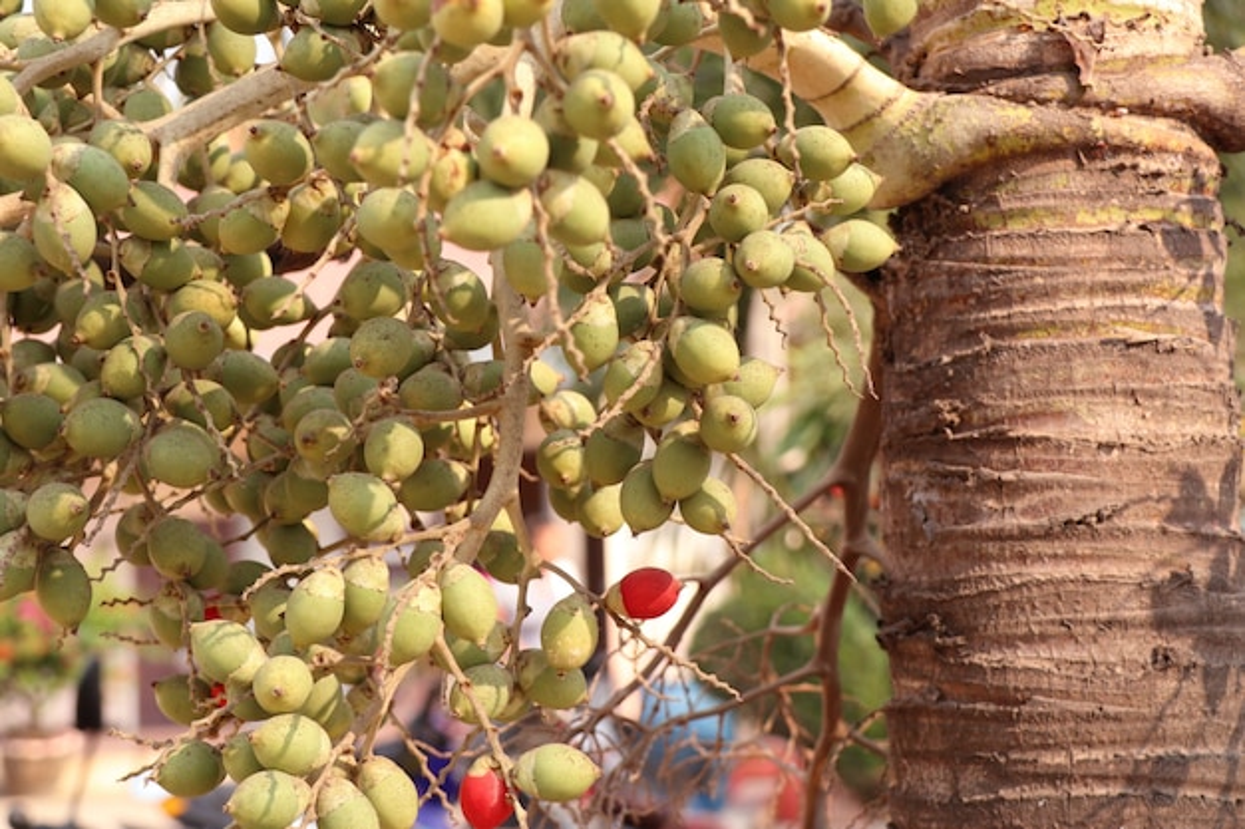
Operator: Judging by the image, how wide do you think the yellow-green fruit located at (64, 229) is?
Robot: ~0.9 inches.
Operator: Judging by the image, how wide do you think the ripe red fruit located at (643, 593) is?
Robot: ~0.7 inches.
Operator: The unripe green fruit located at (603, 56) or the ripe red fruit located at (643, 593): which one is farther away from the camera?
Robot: The ripe red fruit.
